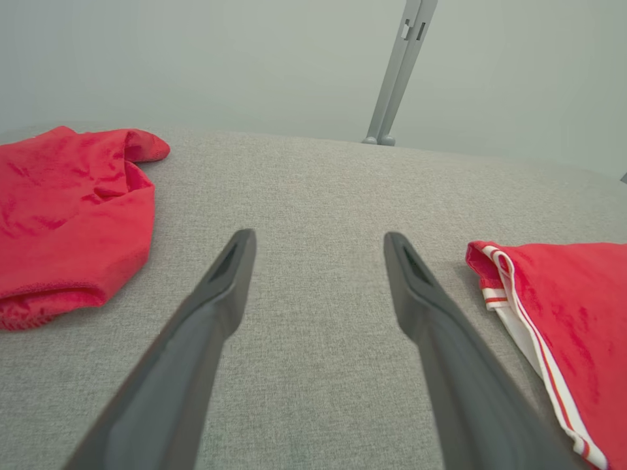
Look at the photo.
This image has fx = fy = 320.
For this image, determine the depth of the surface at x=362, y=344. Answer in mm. 227 millimetres
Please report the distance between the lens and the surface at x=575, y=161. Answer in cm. 97.9 centimetres
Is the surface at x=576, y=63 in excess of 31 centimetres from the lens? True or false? True
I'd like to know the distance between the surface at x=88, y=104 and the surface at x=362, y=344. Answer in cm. 73.0 centimetres
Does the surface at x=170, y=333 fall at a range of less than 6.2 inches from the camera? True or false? True
